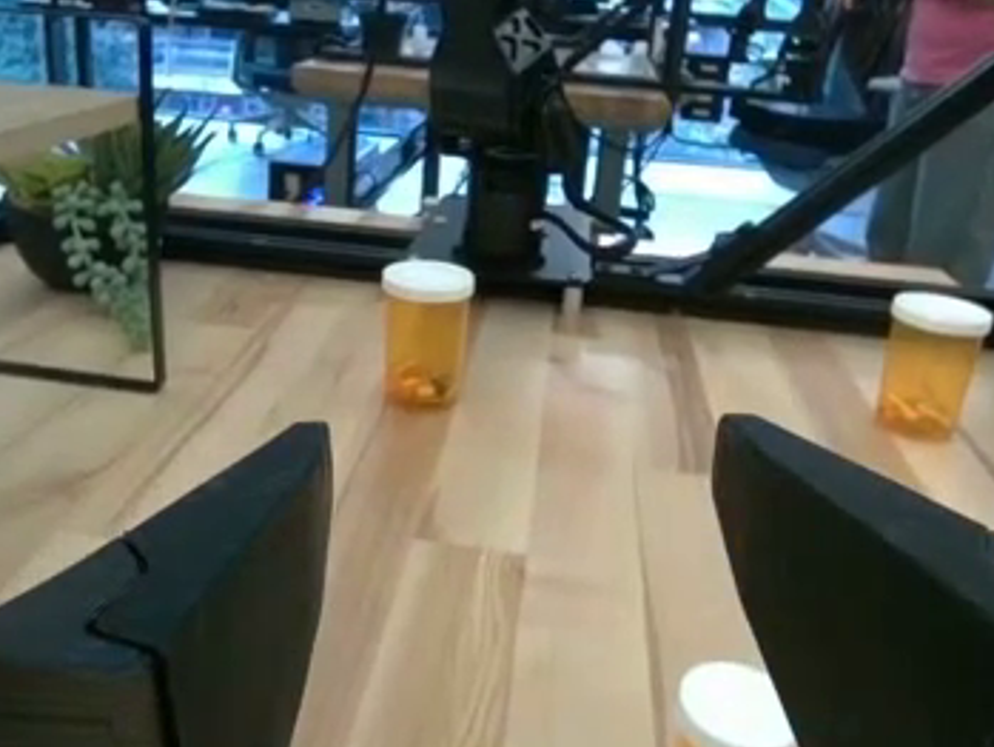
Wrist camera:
(1) How far are you from the white cap at (422, 280)? Measure from the fingertips. I need it in cm. Roughly is fine.
Solution: 34 cm from the fingertips.
